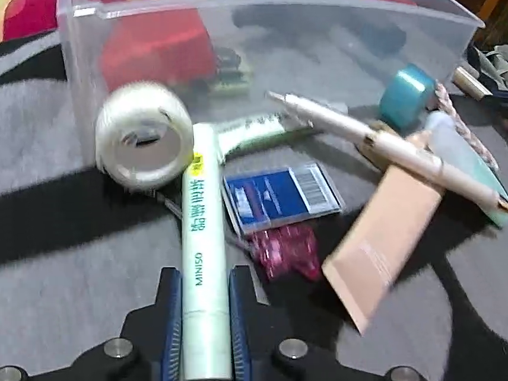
[request] If the white tape roll were pushed a little toward the left edge of the frame, would it get farther from the centre?
[reply] yes
[request] Suppose a camera move to centre the white tape roll is too large. Which side of centre will the white tape roll end up on, right or left?
[reply] right
[request] Rotate this image 180 degrees: would the pale green tube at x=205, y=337 then appear higher than the white tape roll?
[reply] yes
